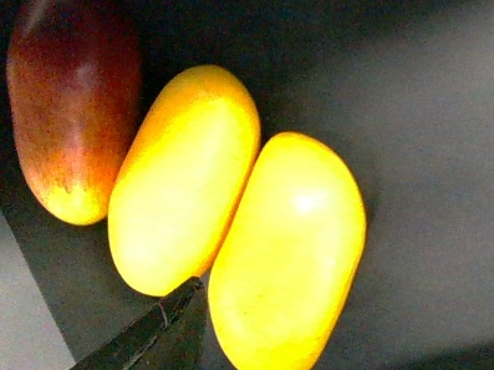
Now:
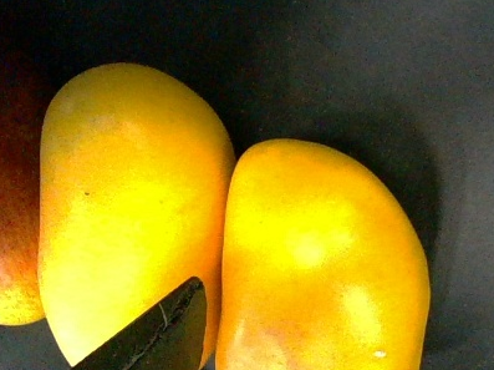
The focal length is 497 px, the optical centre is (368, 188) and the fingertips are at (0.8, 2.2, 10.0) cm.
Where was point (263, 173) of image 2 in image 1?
[285, 150]
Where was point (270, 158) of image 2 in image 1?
[292, 142]
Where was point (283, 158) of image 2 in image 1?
[299, 144]
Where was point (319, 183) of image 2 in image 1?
[315, 164]
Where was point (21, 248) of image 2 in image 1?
[102, 166]
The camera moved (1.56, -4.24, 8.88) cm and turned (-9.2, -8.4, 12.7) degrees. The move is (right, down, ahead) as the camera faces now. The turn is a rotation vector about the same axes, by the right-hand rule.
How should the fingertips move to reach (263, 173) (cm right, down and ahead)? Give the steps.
Same point in image 1: (285, 150)
Lens distortion: small
Without the rotation = (285, 150) rotated by (9.2, 8.4, -12.7) degrees = (342, 81)
Shift in y = 81 - 173 = -92 px
Pixels from centre = 81 - 188 = -107 px
Depth = (focal length · move down - pixels from centre · move ahead) / shift = (497 · (-4.24) - (-107) · 8.88) / (-92) = (-2107.28 - (-950.16)) / (-92) = -1157.12 / (-92) = 12.6 cm
Right of the camera = (x - centre x) · depth / focal length = (263 - 368) · 12.6 / 497 = -2.7 cm
Down from the camera = (y - centre y) · depth / focal length = (173 - 188) · 12.6 / 497 = -0.4 cm
Offset = (right, down, depth) - fingertips = (-2.7, -0.4, 12.6) - (0.8, 2.2, 10.0) = (-3.5, -2.6, 2.6) cm
Between the fingers? no
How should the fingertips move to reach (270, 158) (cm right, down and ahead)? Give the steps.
Same point in image 1: (292, 142)
Lens distortion: small
Without the rotation = (292, 142) rotated by (9.2, 8.4, -12.7) degrees = (347, 71)
Shift in y = 71 - 158 = -87 px
Pixels from centre = 71 - 188 = -117 px
Depth = (focal length · move down - pixels from centre · move ahead) / shift = (497 · (-4.24) - (-117) · 8.88) / (-87) = (-2107.28 - (-1038.96)) / (-87) = -1068.32 / (-87) = 12.3 cm
Right of the camera = (x - centre x) · depth / focal length = (270 - 368) · 12.3 / 497 = -2.4 cm
Down from the camera = (y - centre y) · depth / focal length = (158 - 188) · 12.3 / 497 = -0.7 cm
Offset = (right, down, depth) - fingertips = (-2.4, -0.7, 12.3) - (0.8, 2.2, 10.0) = (-3.2, -2.9, 2.3) cm
Between the fingers? no
